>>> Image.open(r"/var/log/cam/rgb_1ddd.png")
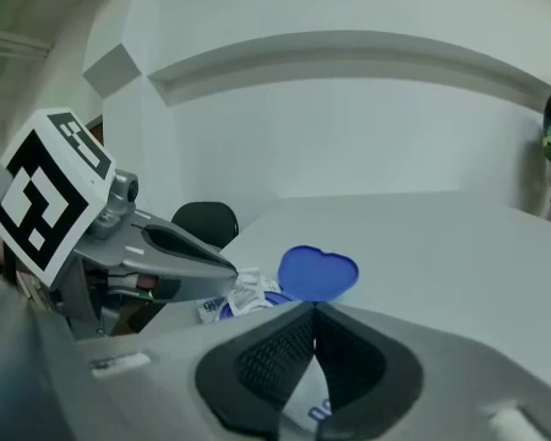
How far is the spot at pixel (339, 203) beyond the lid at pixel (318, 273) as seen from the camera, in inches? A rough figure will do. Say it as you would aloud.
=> Seventeen inches
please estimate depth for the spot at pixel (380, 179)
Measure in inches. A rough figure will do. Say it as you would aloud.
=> Twenty-nine inches
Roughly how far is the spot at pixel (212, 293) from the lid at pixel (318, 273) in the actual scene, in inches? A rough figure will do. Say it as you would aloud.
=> Five inches
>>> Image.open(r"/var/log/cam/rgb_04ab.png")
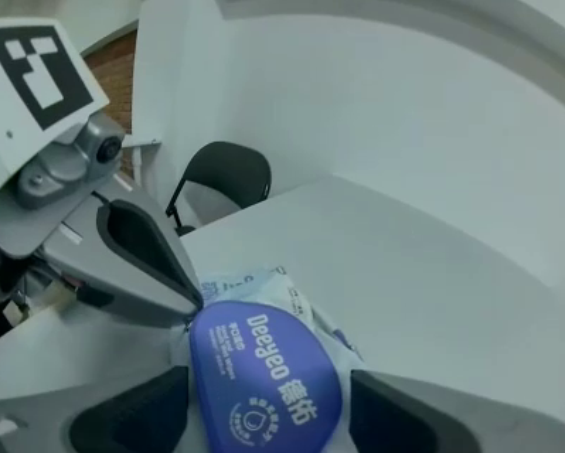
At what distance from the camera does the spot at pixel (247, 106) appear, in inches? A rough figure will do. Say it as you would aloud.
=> Thirty-three inches
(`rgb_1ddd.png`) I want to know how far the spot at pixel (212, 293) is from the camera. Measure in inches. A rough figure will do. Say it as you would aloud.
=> Six inches
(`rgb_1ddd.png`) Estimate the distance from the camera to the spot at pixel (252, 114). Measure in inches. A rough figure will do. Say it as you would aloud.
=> Thirty-one inches
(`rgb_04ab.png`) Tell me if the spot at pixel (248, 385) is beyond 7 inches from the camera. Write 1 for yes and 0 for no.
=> 0
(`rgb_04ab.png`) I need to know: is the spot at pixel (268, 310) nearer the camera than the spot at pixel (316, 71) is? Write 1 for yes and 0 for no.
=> 1
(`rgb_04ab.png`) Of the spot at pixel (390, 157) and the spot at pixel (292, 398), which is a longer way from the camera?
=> The spot at pixel (390, 157)
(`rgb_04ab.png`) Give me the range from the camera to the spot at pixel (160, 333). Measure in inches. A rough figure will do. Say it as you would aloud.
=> Five inches
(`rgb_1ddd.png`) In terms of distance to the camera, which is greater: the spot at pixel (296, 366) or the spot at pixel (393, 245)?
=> The spot at pixel (393, 245)
